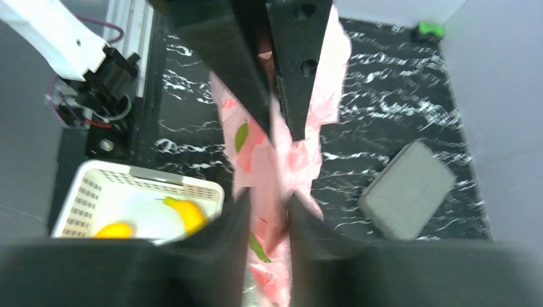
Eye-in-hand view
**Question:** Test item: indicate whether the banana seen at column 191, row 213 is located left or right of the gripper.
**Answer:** Left

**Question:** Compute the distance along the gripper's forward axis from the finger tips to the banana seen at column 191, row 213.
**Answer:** 14.0 centimeters

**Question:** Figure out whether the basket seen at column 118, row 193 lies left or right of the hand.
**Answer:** Left

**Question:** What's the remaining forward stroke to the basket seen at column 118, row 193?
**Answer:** 17.3 centimeters

